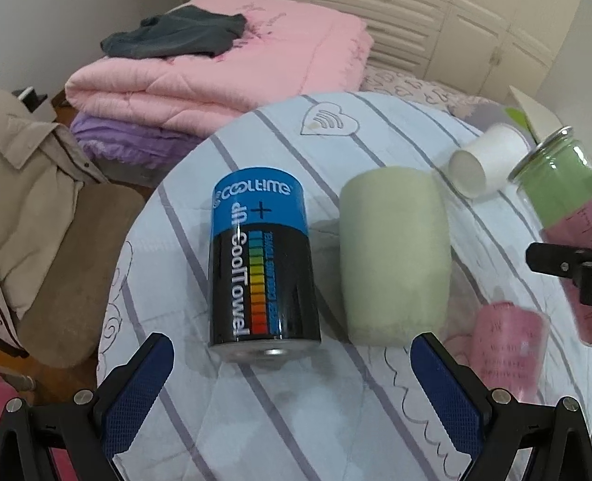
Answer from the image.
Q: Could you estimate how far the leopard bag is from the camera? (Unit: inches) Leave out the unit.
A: No leopard bag in this image
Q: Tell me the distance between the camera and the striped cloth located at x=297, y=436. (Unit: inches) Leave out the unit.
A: 5.9
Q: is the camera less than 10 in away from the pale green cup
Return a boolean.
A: True
